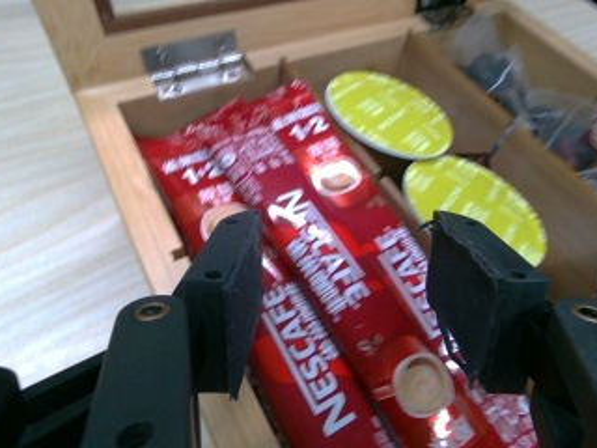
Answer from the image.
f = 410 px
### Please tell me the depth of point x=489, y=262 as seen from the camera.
74 mm

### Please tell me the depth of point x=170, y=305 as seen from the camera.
69 mm

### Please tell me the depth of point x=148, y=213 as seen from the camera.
118 mm

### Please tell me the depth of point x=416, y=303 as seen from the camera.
113 mm

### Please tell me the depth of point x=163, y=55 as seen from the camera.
153 mm

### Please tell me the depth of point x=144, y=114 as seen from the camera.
151 mm

